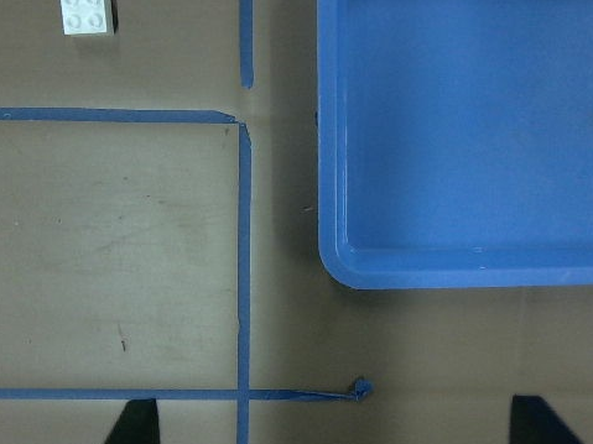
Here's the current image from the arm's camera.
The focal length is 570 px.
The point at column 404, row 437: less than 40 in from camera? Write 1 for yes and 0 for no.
1
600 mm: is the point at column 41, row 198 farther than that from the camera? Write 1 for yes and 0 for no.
0
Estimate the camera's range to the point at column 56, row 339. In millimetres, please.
~467 mm.
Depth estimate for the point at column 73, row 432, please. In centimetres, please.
~48.9 cm.
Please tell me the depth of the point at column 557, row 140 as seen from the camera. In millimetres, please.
~438 mm.
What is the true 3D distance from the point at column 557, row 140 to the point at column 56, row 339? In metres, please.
~0.425 m.
